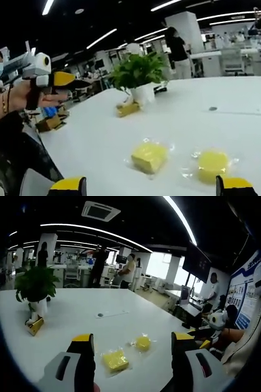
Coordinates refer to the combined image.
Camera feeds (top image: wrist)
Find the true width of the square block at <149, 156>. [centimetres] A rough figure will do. About 10 centimetres
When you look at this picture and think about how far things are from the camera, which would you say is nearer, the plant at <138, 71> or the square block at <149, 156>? The square block
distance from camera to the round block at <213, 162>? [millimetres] About 302 millimetres
